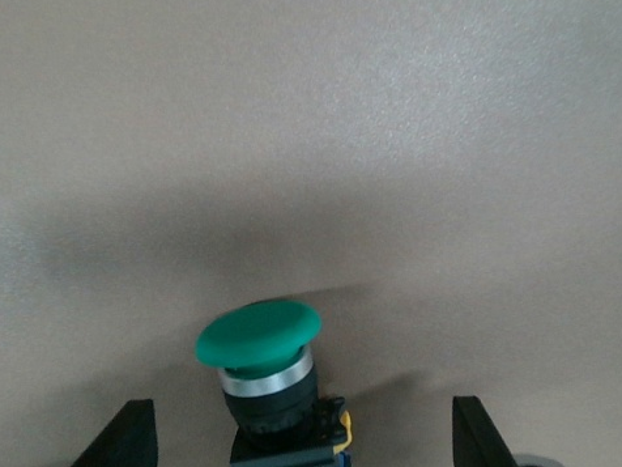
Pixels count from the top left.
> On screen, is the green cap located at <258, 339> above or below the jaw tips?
above
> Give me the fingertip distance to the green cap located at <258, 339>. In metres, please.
approximately 0.028 metres
